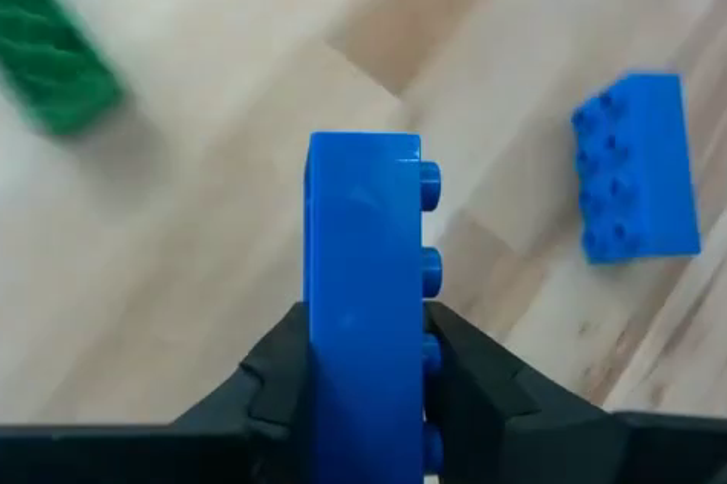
<question>In the camera image, the green block located at (61, 80) is absent from which side of the blue block located at (629, 123): left or right?</question>
<answer>right</answer>
<question>Which half, bottom or top, does the blue block located at (629, 123) occupy after the frame is given a three-quarter turn clockwise?</question>
<answer>top</answer>
<question>If you faced the camera, which of your ears, left or right, would be farther from the green block located at (61, 80)?</question>
<answer>left</answer>
